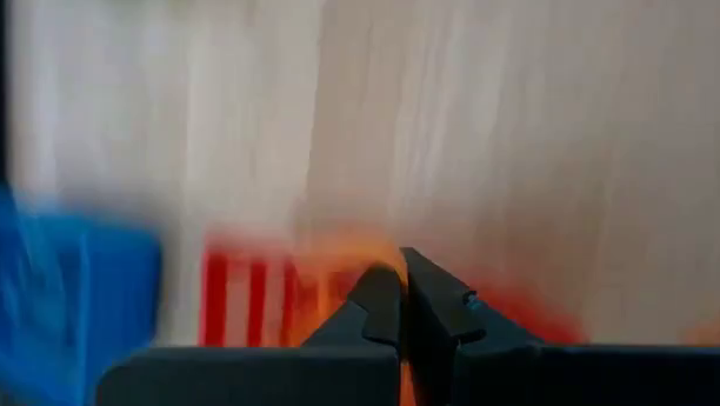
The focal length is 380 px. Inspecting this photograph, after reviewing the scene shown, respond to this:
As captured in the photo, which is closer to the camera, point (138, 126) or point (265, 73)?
point (265, 73)

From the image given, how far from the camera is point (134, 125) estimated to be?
26.3 centimetres

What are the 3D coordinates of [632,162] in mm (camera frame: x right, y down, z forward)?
(109, -16, 152)

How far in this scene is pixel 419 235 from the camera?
0.620ft

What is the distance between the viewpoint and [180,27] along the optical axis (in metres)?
0.240

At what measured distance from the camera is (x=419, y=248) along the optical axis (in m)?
0.190

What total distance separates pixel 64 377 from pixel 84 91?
8.03 inches

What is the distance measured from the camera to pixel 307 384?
0.115 feet

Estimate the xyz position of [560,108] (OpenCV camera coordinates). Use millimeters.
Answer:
(85, -40, 160)

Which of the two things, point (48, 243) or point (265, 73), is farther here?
point (48, 243)

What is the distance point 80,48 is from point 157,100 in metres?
0.089

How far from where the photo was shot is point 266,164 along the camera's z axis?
22.2 cm

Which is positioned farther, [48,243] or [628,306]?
[48,243]

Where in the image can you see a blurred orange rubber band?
(338, 259)

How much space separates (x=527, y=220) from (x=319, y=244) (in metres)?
0.107

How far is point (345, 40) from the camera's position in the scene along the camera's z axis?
19.6cm

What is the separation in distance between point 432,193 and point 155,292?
0.681ft

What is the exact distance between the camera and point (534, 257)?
169 mm
